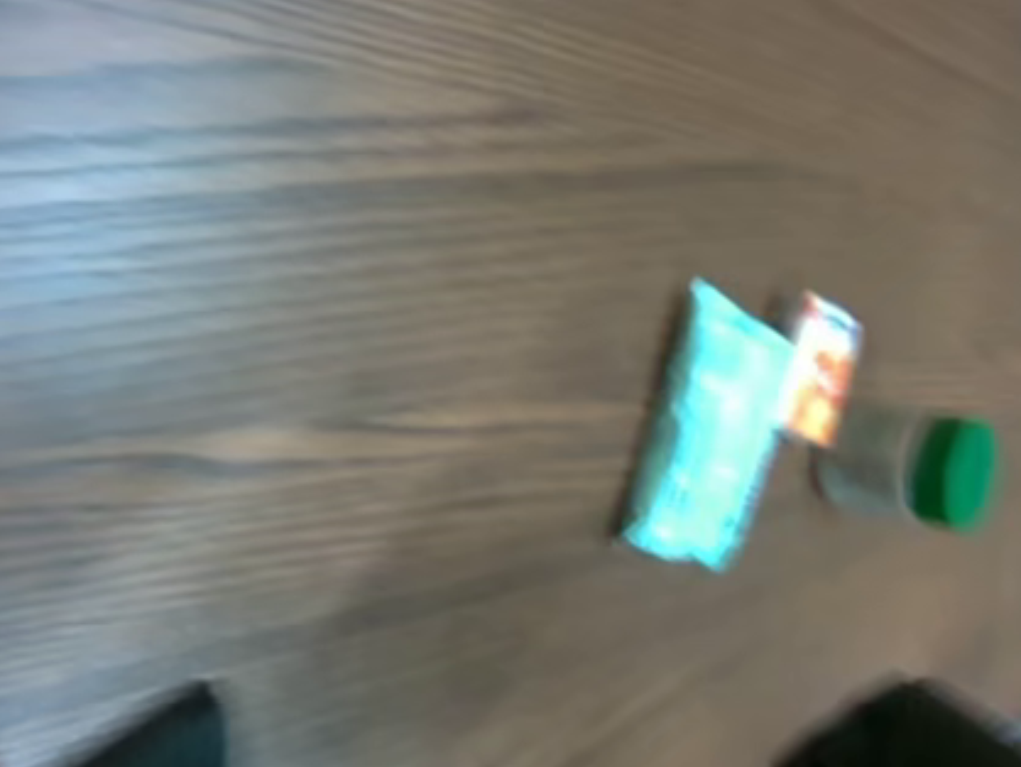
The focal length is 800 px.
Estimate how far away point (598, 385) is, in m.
0.366
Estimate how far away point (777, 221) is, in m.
0.436
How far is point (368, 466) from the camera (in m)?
0.295
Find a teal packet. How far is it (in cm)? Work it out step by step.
Pixel: (716, 427)
Edge pixels: (677, 560), (748, 315)
Span in the image = √((748 − 677)² + (560 − 315)²) = 255 px
Real span ≈ 12.7 cm
Distance = focal length × real span ÷ span in the image = 800 × 12.7 ÷ 255 = 39.8 cm
